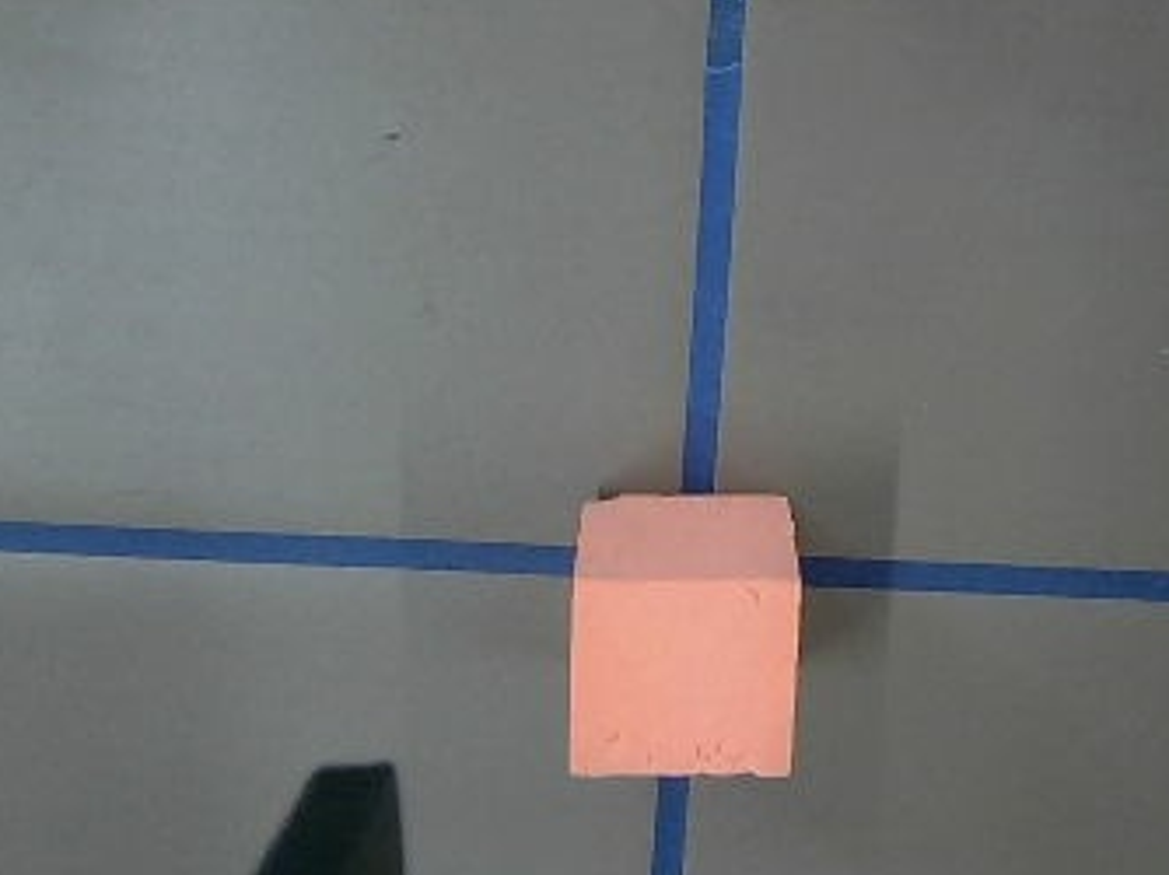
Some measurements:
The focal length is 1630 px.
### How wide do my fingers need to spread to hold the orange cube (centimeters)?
6.0cm

